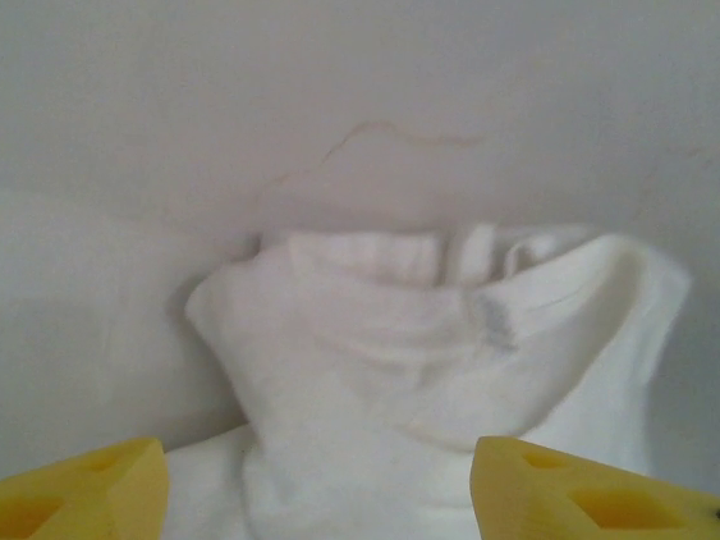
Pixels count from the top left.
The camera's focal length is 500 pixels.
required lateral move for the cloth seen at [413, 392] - right
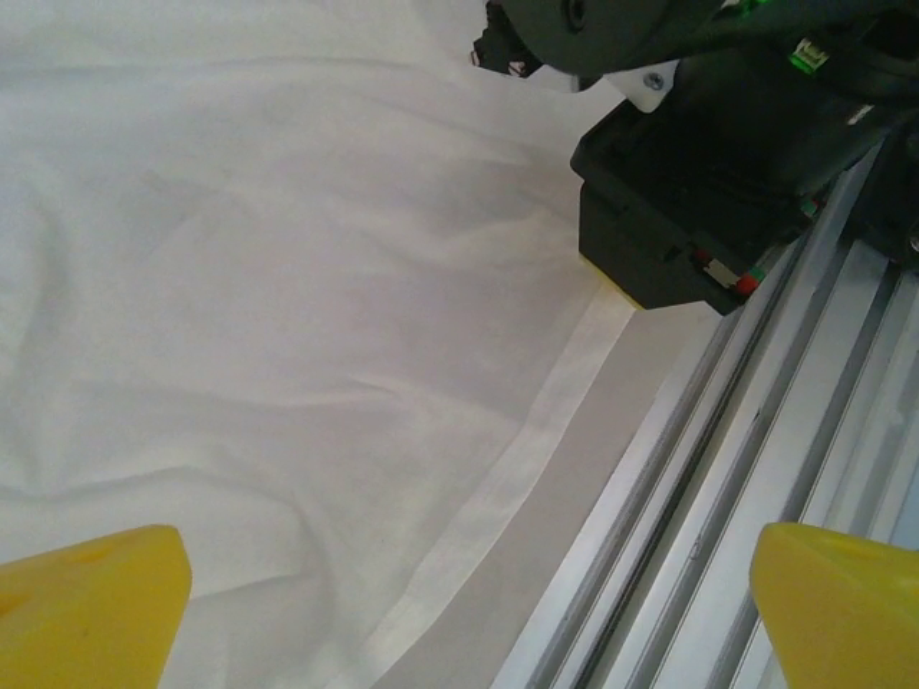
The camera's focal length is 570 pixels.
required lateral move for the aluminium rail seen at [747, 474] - right
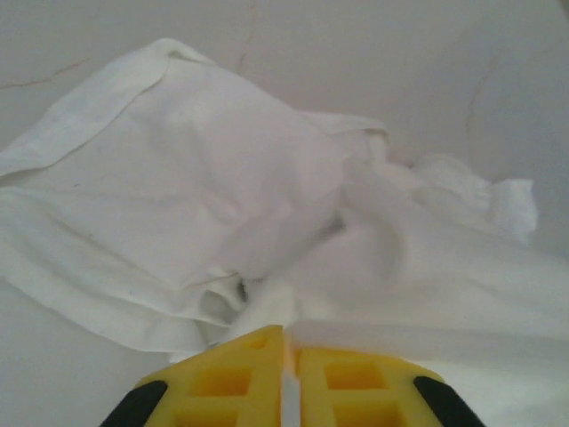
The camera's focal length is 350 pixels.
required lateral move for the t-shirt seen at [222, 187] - left
